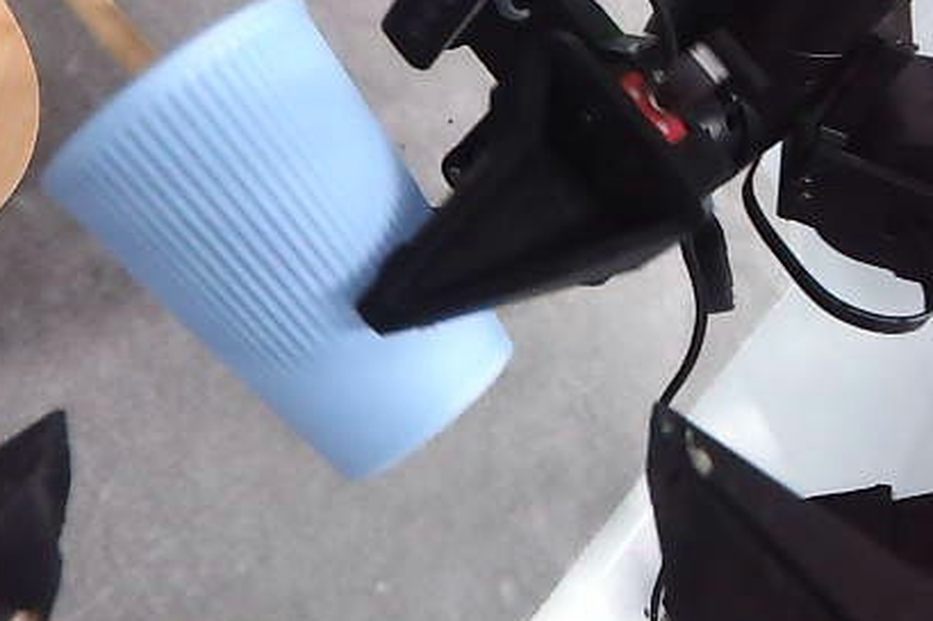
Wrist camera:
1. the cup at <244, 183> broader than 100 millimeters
no
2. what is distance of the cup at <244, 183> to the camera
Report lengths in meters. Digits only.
0.224
